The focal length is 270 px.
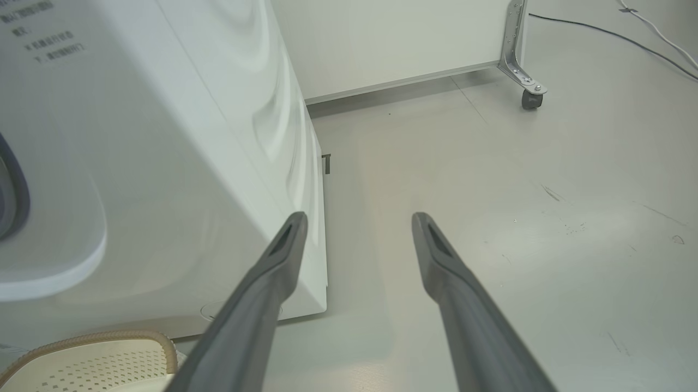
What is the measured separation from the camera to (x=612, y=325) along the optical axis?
36.2cm

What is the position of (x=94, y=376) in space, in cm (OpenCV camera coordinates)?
(-39.4, 25.6, 39.2)

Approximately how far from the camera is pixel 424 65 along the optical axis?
75.7 centimetres

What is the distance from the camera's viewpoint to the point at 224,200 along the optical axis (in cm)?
22.4

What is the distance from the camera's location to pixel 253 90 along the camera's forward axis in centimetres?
31.2

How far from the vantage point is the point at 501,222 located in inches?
20.20

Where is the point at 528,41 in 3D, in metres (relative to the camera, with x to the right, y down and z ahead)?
(0.683, -0.652, 0.990)

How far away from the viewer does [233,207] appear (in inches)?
9.12

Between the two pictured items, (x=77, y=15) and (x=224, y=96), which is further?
(x=224, y=96)

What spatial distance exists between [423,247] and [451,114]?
0.788m

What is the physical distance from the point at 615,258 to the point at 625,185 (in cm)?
19.0

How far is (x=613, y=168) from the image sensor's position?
0.542 meters

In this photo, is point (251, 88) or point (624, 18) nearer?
point (251, 88)

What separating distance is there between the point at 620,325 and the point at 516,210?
241 mm

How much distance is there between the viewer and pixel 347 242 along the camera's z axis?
550 mm

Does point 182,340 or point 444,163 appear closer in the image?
point 182,340

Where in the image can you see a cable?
[599, 30]

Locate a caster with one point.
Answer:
(528, 97)

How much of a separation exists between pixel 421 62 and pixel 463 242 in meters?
0.540
